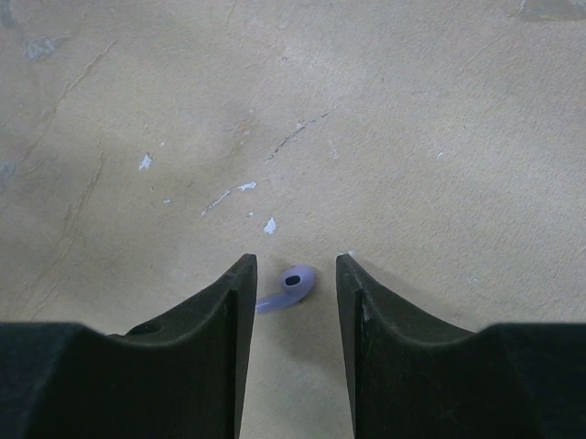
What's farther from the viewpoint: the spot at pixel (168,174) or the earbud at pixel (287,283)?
The spot at pixel (168,174).
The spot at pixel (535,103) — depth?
15.0cm.
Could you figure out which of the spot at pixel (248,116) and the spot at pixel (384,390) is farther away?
The spot at pixel (248,116).
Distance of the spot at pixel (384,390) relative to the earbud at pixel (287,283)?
8.8cm.
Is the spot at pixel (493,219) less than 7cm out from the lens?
Nope.
